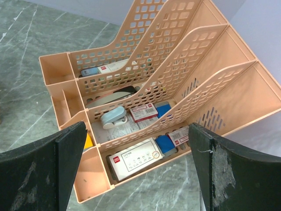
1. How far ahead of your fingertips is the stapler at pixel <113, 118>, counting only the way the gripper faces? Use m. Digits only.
0.149
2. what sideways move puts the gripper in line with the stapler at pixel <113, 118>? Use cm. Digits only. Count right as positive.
-6.8
